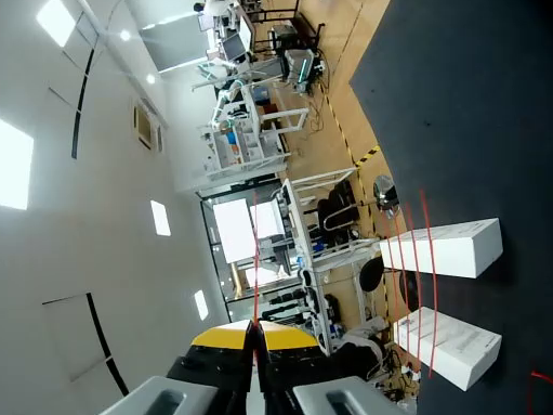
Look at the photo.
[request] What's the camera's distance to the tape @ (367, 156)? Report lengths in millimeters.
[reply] 1924 mm
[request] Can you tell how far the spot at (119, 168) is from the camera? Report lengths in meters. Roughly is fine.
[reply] 2.41 m
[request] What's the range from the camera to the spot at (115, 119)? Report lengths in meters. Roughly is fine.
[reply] 2.40 m
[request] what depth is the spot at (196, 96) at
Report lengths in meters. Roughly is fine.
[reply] 4.93 m
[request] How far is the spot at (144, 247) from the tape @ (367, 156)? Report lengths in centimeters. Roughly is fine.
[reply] 290 cm
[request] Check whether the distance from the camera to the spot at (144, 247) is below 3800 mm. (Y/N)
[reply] Y
